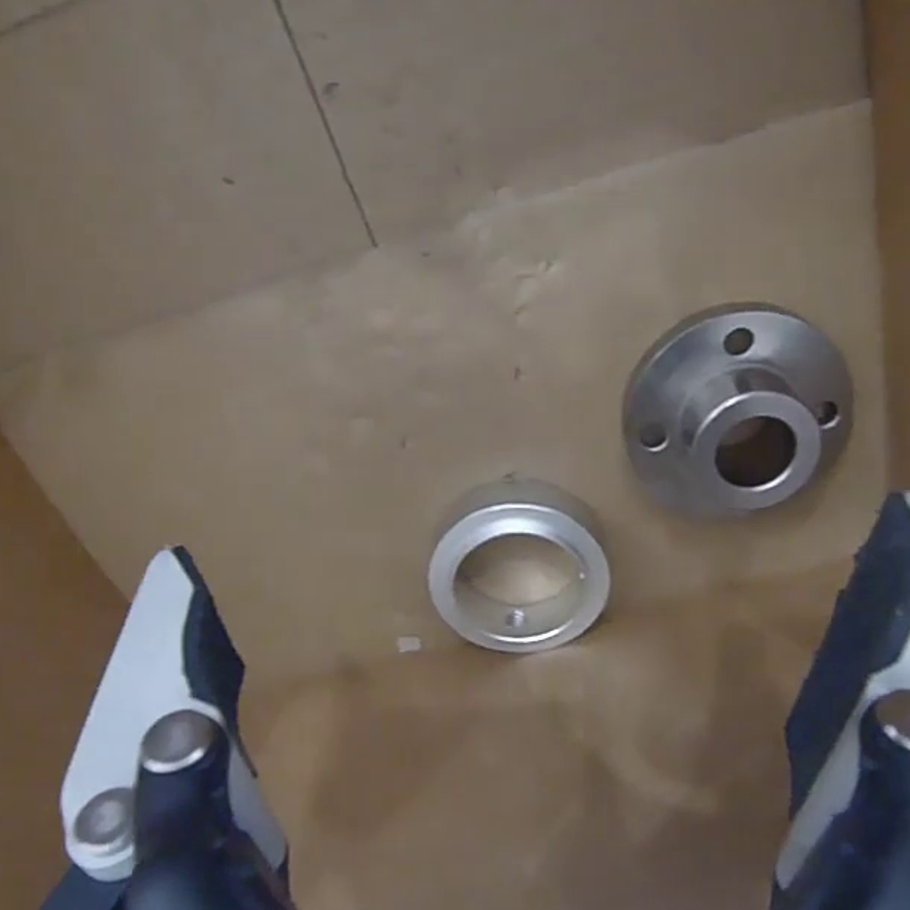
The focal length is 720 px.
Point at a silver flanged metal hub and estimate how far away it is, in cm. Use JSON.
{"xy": [738, 410], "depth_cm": 16.1}
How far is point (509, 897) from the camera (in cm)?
15.2
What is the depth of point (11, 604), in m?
0.173
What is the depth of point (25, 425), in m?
0.182
